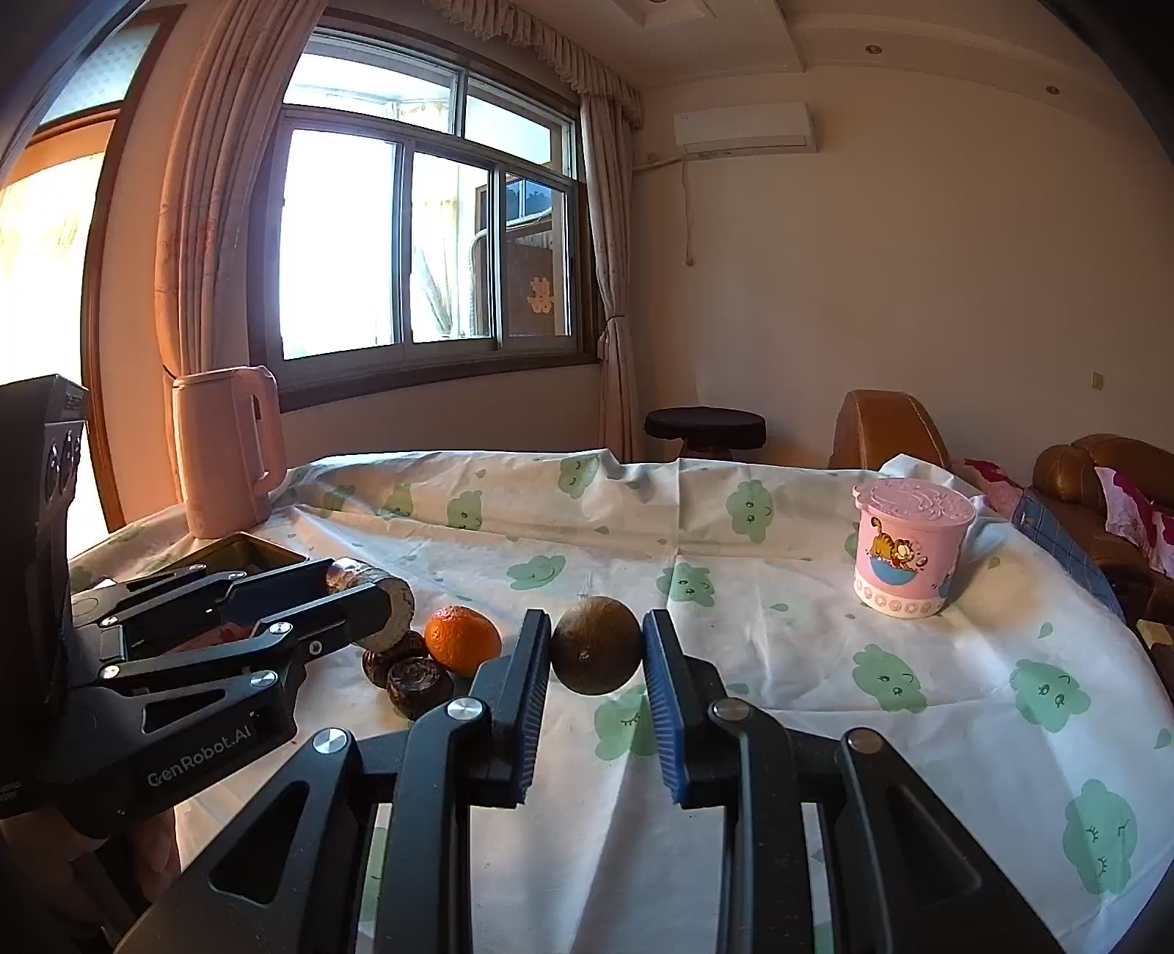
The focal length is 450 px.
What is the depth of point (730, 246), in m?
2.13
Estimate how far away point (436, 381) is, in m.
1.58
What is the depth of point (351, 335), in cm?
133.7
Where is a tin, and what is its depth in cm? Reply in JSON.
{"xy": [235, 549], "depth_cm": 34.0}
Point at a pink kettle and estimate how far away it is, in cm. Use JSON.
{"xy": [228, 448], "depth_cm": 43.7}
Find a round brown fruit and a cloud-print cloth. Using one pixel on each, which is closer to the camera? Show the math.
Round brown fruit: pixel (596, 657), depth ≈ 11.0 cm
Cloud-print cloth: pixel (844, 720), depth ≈ 19.5 cm
Comparison: 11.0 < 19.5
Closer: round brown fruit
